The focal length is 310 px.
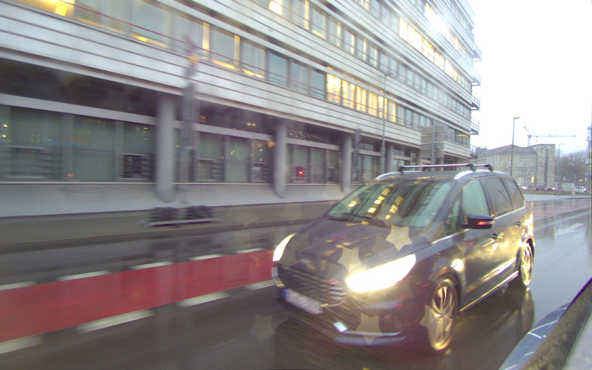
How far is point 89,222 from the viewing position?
909 centimetres

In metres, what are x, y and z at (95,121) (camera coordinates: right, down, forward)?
(-6.95, -2.06, 10.83)

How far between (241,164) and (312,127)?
18.2 ft

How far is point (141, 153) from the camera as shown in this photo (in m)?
11.7

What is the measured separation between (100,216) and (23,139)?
10.4 feet

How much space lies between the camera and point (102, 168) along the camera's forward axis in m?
10.9

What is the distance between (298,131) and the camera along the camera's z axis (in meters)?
17.7

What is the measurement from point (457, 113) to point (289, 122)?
2523 centimetres

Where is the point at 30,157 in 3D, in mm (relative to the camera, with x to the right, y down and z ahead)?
(-8129, -729, 9533)

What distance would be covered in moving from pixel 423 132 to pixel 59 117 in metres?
21.0

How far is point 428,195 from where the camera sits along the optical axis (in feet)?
17.9

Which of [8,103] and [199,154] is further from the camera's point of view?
[199,154]

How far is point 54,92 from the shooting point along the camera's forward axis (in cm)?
983

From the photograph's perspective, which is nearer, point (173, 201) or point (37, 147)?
point (37, 147)

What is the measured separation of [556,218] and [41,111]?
21.4 metres

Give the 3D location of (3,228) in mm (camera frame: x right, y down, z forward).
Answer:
(-7290, 1132, 7741)

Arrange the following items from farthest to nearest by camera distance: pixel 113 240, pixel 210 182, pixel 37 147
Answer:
1. pixel 210 182
2. pixel 37 147
3. pixel 113 240

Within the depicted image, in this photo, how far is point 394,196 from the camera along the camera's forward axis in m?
5.12

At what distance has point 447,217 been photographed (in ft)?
13.1

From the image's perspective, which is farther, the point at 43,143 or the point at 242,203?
the point at 242,203

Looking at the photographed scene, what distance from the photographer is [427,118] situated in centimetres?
2826

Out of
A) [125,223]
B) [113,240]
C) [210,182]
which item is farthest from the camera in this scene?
[210,182]

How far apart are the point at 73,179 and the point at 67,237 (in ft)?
12.6
